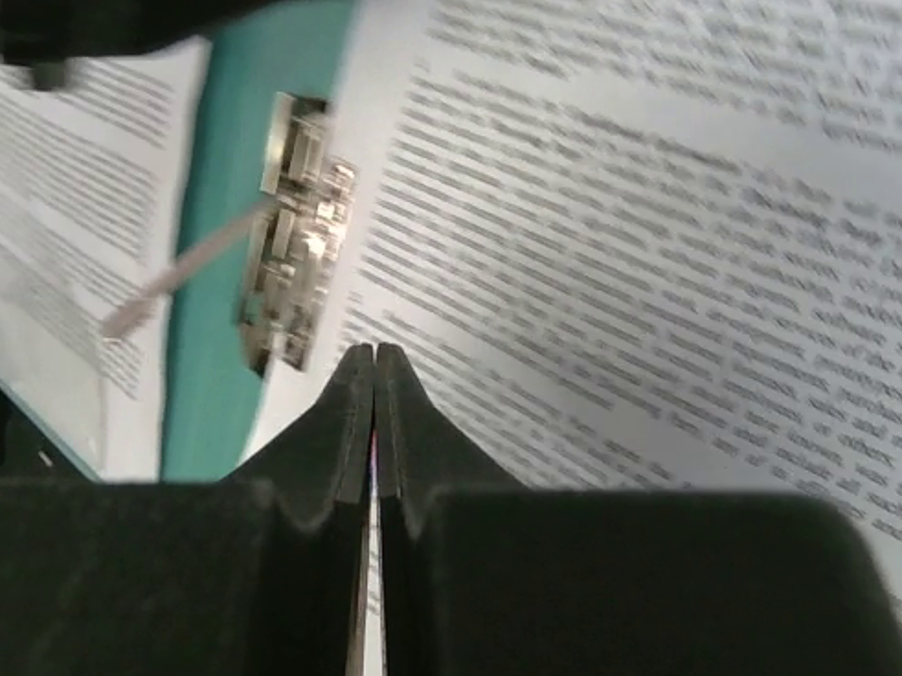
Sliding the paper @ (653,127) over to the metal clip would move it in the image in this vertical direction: down.
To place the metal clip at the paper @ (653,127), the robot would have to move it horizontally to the right in the image.
